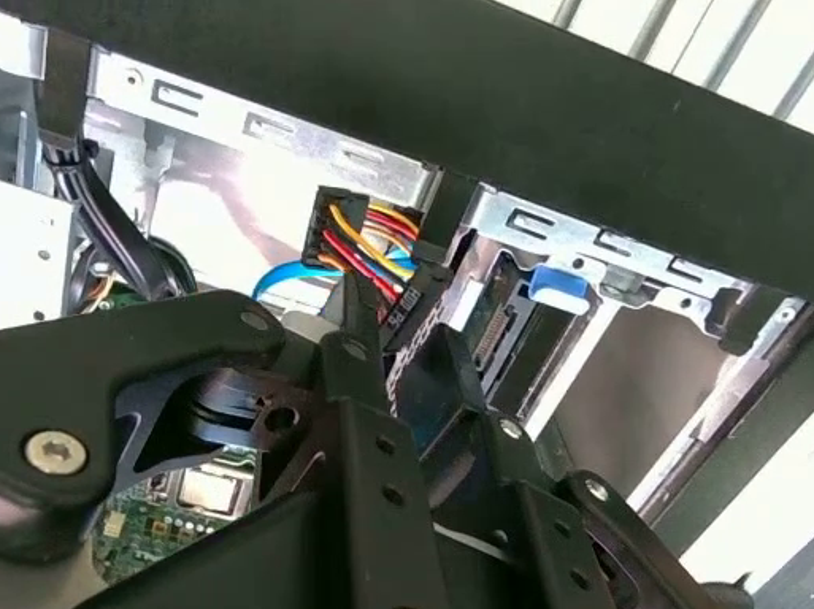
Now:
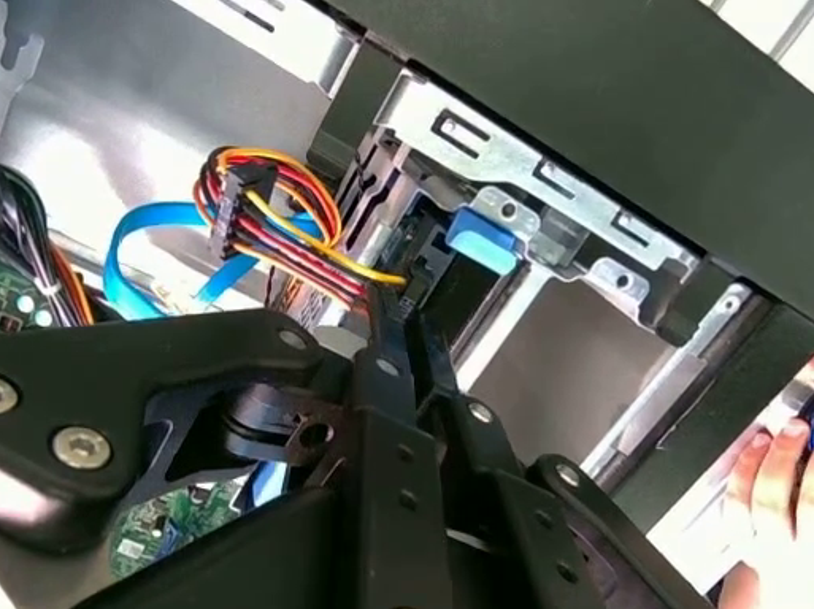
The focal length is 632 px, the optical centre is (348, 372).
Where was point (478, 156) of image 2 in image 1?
[546, 237]
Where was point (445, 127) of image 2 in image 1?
[516, 221]
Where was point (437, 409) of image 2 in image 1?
moved
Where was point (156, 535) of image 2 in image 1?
hidden
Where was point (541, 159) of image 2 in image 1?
[600, 231]
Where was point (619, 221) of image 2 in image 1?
[674, 266]
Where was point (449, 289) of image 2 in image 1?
[535, 328]
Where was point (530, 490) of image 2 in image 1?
on the gripper
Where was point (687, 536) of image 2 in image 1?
[809, 467]
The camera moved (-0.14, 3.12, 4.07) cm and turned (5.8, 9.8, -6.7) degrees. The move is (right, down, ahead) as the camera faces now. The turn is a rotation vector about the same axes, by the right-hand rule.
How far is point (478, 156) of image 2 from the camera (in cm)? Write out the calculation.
Match in image 1: (546, 237)
Lens distortion: small
Corrected for the turn = (546, 237) rotated by (-5.8, -9.8, 6.7) degrees = (440, 323)
Parallax in y = 323 - 156 = 167 px
Pixels from centre = 323 - 372 = -49 px
Depth = (focal length · move down - pixels from centre · move ahead) / parallax = (632 · 3.12 - (-49) · 4.07) / 167 = (1971.84 - (-199.43)) / 167 = 2171.27 / 167 = 13.0 cm
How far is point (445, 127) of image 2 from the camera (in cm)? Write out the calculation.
Match in image 1: (516, 221)
Lens distortion: small
Corrected for the turn = (516, 221) rotated by (-5.8, -9.8, 6.7) degrees = (414, 304)
Parallax in y = 304 - 127 = 177 px
Pixels from centre = 304 - 372 = -68 px
Depth = (focal length · move down - pixels from centre · move ahead) / parallax = (632 · 3.12 - (-68) · 4.07) / 177 = (1971.84 - (-276.76)) / 177 = 2248.6 / 177 = 12.7 cm
